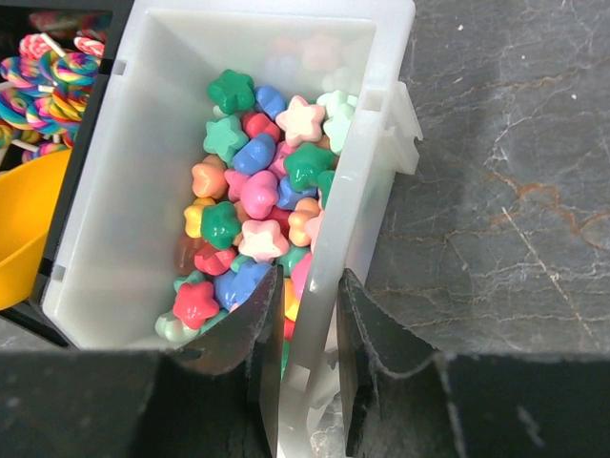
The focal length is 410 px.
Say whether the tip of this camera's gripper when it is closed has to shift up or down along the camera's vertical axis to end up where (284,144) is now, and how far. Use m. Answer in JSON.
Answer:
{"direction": "up", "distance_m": 0.058}

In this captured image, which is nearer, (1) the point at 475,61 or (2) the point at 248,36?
(2) the point at 248,36

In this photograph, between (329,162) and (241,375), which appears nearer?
(241,375)

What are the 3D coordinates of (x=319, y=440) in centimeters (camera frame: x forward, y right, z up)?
(19.9, 0.7, -10.3)

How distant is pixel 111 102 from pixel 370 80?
110mm

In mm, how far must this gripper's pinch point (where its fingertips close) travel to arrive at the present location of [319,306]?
17

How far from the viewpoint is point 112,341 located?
19.9 cm

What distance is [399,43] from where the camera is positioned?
132 mm

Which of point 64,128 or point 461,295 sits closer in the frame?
point 461,295

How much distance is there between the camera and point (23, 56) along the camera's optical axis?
258 mm

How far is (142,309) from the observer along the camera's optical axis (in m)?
0.208

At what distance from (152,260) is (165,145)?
0.187ft

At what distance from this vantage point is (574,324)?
165 millimetres

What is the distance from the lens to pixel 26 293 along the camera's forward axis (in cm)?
19.2

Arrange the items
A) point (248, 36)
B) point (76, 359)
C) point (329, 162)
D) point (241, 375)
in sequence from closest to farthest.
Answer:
point (76, 359), point (241, 375), point (248, 36), point (329, 162)

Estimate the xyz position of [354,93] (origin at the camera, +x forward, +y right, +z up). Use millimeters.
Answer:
(186, 22, 61)

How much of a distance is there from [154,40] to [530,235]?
0.183m

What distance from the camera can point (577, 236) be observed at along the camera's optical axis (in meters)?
0.169

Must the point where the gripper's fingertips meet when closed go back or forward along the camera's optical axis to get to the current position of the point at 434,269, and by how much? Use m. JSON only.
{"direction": "forward", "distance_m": 0.040}

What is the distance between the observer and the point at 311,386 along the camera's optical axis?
13.6 cm

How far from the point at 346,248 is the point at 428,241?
7.5cm

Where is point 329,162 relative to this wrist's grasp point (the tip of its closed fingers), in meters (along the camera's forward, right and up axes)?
(0.039, 0.009, 0.048)

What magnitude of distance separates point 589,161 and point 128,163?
0.200 meters

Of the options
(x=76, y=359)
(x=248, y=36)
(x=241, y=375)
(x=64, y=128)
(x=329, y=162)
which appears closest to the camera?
(x=76, y=359)

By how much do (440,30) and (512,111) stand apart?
5.6 cm

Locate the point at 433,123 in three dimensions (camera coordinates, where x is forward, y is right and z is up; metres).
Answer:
(0.199, 0.063, 0.051)

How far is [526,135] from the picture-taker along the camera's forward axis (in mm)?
182
